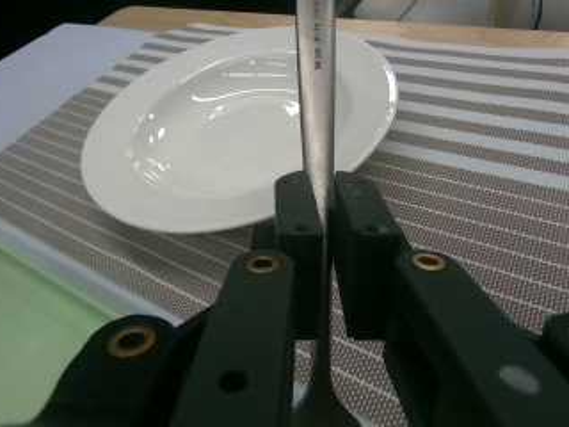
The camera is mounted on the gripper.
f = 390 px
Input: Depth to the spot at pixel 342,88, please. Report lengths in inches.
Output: Its depth is about 10.4 in.
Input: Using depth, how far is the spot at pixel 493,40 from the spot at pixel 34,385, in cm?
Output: I'd say 42.4 cm.
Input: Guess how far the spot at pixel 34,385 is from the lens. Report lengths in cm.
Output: About 19.2 cm from the camera.
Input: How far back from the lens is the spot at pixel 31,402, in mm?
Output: Roughly 187 mm from the viewpoint.
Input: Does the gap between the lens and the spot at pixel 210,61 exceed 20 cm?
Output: yes
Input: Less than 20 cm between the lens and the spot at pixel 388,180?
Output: no
